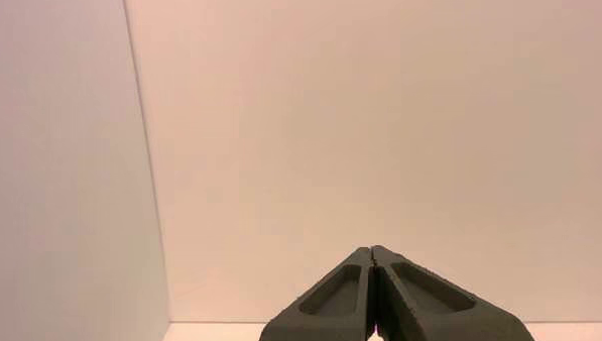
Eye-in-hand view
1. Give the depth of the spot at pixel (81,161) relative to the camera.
50.1 cm
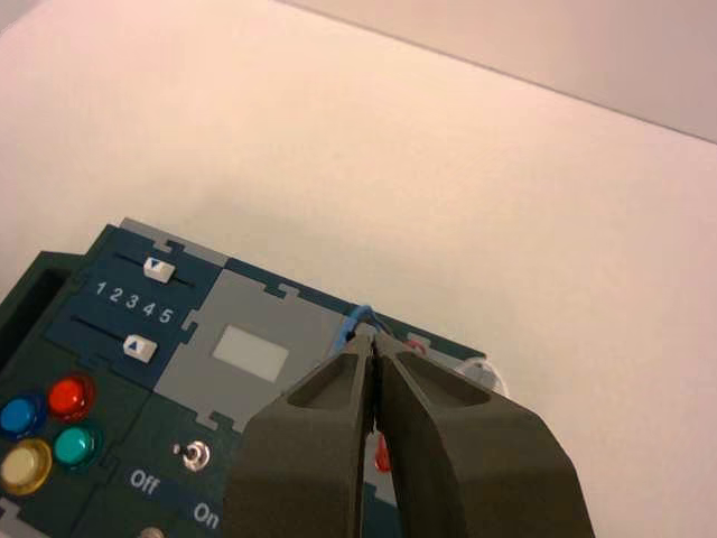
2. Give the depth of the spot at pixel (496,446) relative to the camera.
7.3 cm
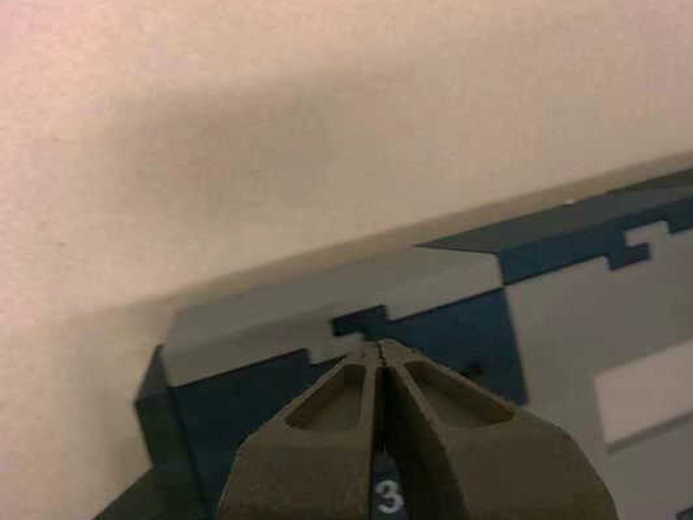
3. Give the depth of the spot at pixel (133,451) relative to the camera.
22.5 cm
